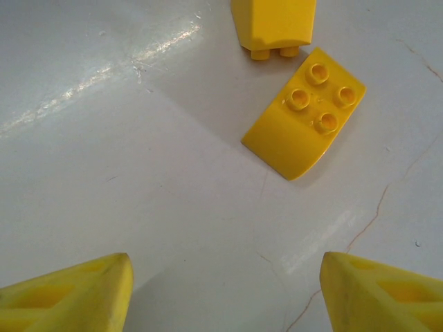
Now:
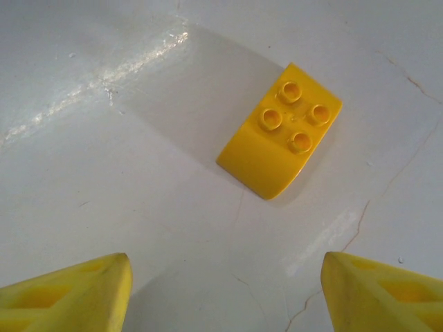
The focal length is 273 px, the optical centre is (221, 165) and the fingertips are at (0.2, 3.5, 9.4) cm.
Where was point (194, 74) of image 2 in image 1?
[221, 55]
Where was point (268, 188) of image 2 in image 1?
[292, 168]
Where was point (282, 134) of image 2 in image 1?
[308, 114]
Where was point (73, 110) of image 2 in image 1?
[102, 86]
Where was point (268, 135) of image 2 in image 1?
[296, 115]
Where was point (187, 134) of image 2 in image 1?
[214, 113]
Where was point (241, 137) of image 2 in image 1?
[268, 116]
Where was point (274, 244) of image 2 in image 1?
[296, 223]
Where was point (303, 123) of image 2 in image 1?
[329, 104]
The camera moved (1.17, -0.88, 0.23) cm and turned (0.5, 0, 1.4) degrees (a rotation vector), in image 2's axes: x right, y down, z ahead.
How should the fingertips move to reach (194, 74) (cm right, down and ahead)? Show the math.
Same point in image 1: (221, 55)
Lens distortion: small
Corrected for the turn = (221, 55) rotated by (-0.5, 0, -1.4) degrees = (218, 58)
Disparity in x = 218 − 194 = 24 px
Pixels from centre = 218 − 221 = -3 px
Depth = (focal length × move right − pixels from centre × move ahead) ÷ disparity = (273 × 1.17 − (-3) × 0.23) ÷ 24 = (319.41 − (-0.69)) ÷ 24 = 320.1 ÷ 24 = 13.3 cm
Right of the camera = (x − centre x) × depth ÷ focal length = (194 − 221) × 13.3 ÷ 273 = -1.3 cm
Down from the camera = (y − centre y) × depth ÷ focal length = (74 − 165) × 13.3 ÷ 273 = -4.4 cm
Offset = (right, down, depth) − fingertips = (-1.3, -4.4, 13.3) − (0.2, 3.5, 9.4) = (-1.5, -7.9, 3.9) cm
Between the fingers? no
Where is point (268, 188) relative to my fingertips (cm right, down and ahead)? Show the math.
Same point in image 1: (292, 168)
Lens distortion: small
Corrected for the turn = (292, 168) rotated by (-0.5, 0, -1.4) degrees = (292, 169)
Disparity in x = 292 − 268 = 24 px
Pixels from centre = 292 − 221 = 71 px
Depth = (focal length × move right − pixels from centre × move ahead) ÷ disparity = (273 × 1.17 − 71 × 0.23) ÷ 24 = (319.41 − 16.33) ÷ 24 = 303.08 ÷ 24 = 12.6 cm
Right of the camera = (x − centre x) × depth ÷ focal length = (268 − 221) × 12.6 ÷ 273 = 2.2 cm
Down from the camera = (y − centre y) × depth ÷ focal length = (188 − 165) × 12.6 ÷ 273 = 1.1 cm
Offset = (right, down, depth) − fingertips = (2.2, 1.1, 12.6) − (0.2, 3.5, 9.4) = (2.0, -2.4, 3.2) cm
Between the fingers? no
